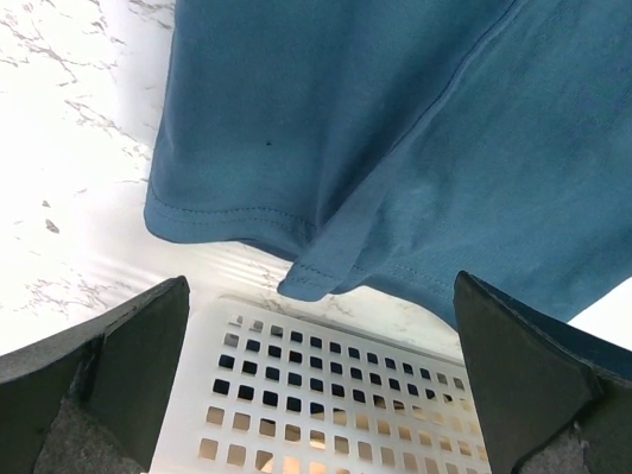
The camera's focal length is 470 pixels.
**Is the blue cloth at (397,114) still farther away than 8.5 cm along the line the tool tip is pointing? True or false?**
False

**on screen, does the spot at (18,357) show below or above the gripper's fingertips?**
Below

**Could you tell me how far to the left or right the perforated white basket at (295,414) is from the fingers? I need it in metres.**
Left: 0.010 m

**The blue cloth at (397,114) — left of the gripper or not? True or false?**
False

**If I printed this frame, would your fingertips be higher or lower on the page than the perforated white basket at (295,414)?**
Higher

